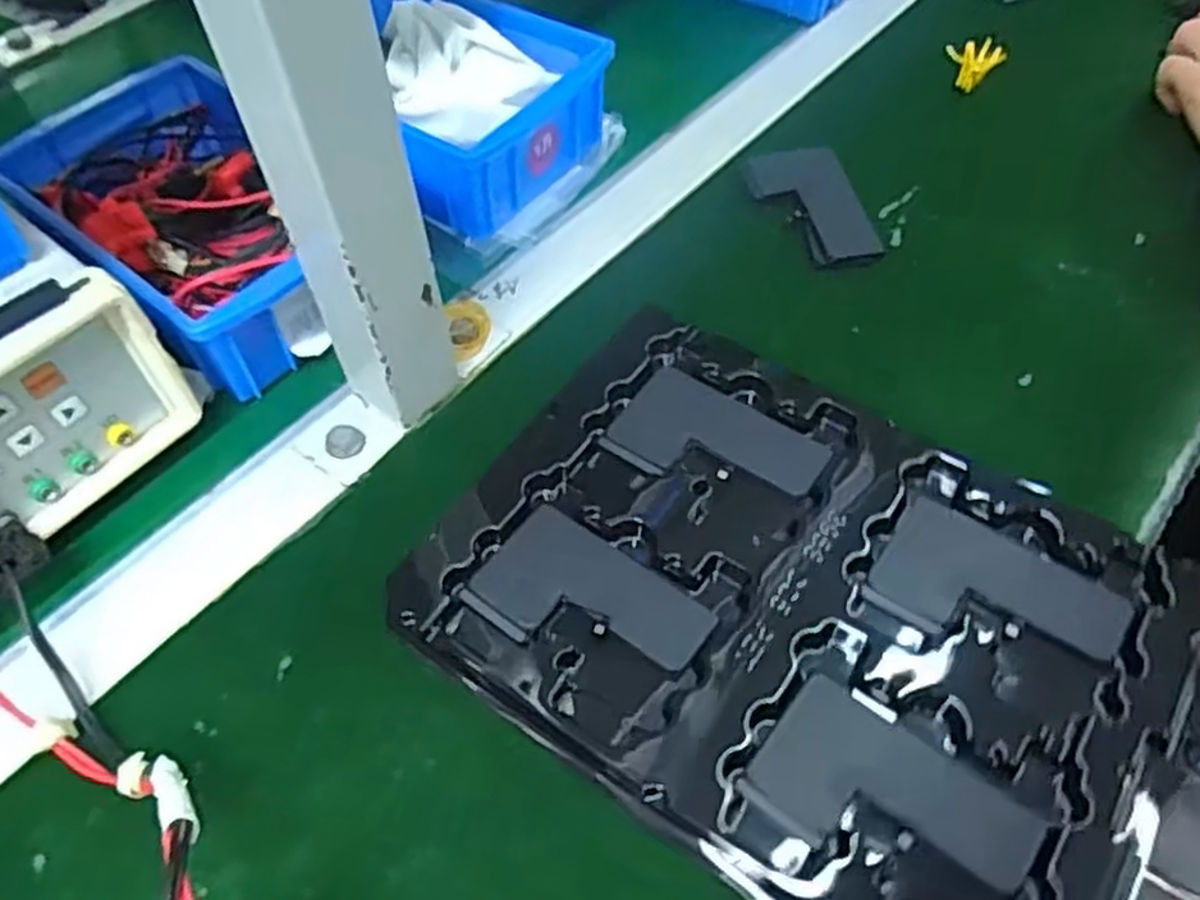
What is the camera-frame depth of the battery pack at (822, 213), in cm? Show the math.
Edge pixels: (781, 151), (841, 263)
True size across the view ≈ 7.4 cm
Size in pixels = √((841 - 781)² + (263 - 151)²) = 127 px
Focal length ≈ 890 px
Depth = focal length × true size / size in pixels = 890 × 7.4 / 127 = 51.9 cm
